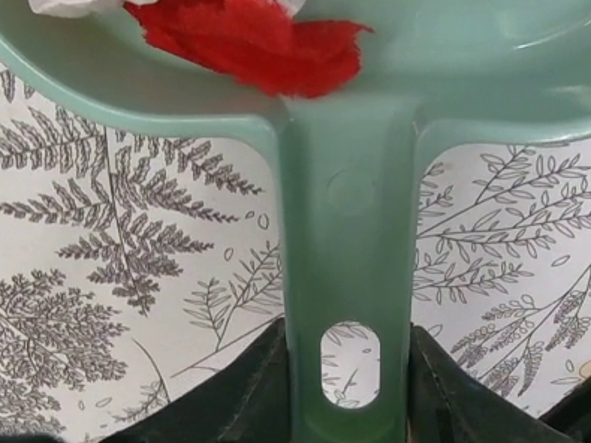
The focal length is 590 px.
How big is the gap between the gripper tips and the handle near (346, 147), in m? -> 0.056 metres
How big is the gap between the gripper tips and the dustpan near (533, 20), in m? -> 0.083 metres
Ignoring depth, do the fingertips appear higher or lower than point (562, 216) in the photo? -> lower
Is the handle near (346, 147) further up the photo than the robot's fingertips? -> yes
